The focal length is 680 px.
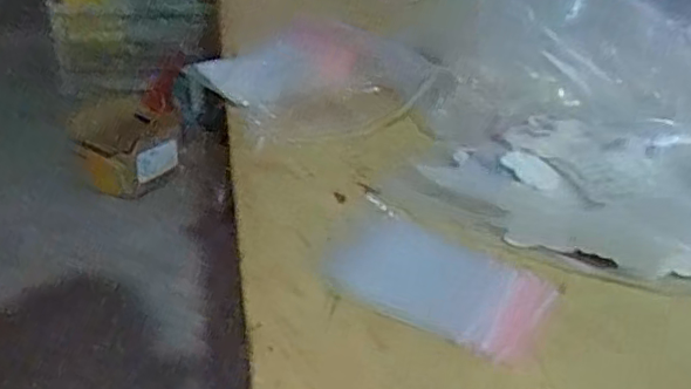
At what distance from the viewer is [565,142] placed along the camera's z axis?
535 millimetres

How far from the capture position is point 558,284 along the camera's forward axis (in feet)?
1.35

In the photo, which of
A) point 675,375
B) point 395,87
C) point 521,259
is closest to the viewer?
point 675,375

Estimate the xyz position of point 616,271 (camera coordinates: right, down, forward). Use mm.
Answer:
(166, 47, 424)

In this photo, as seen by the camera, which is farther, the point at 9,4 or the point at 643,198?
the point at 9,4

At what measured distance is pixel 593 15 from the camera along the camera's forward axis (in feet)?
1.92

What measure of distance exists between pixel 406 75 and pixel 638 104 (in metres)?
0.19

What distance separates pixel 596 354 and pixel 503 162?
7.04 inches

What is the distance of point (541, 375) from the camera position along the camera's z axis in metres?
0.35

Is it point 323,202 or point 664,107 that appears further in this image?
point 664,107

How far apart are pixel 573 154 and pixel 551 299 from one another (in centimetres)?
15.5

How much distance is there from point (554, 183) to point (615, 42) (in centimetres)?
16.7

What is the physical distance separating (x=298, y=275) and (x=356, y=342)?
6.7 cm

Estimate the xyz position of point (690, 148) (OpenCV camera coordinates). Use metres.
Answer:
(0.260, -0.035, 0.522)

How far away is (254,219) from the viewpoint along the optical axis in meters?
0.46

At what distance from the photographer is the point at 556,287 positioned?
40.9cm

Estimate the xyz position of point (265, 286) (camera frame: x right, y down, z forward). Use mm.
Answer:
(-48, 55, 403)

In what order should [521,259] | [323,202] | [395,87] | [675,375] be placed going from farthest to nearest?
[395,87], [323,202], [521,259], [675,375]

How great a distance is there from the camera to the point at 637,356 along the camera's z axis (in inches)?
14.70

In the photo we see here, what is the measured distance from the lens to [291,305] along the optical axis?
388 millimetres

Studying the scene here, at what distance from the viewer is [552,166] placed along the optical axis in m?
0.51

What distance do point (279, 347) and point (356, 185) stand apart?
171mm

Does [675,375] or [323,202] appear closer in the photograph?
[675,375]
